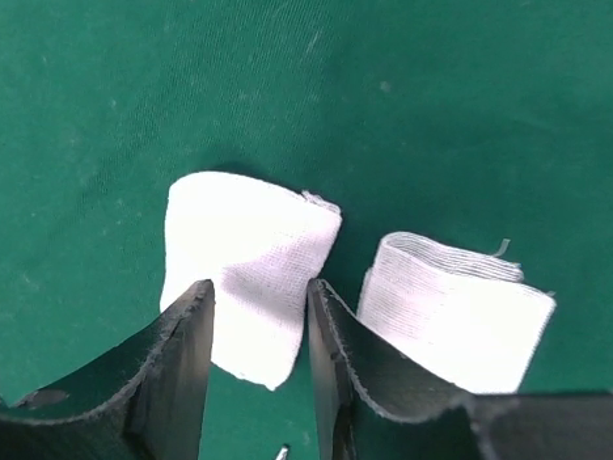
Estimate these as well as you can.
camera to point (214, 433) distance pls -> About 0.187 m.
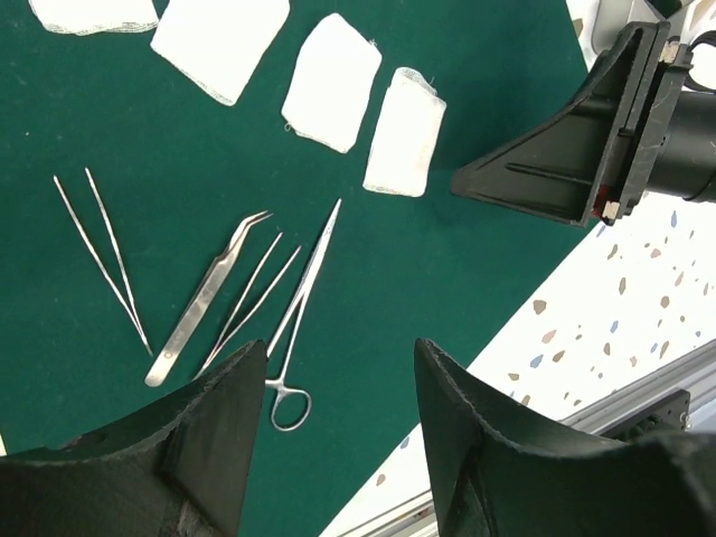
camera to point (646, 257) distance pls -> About 0.472 m.
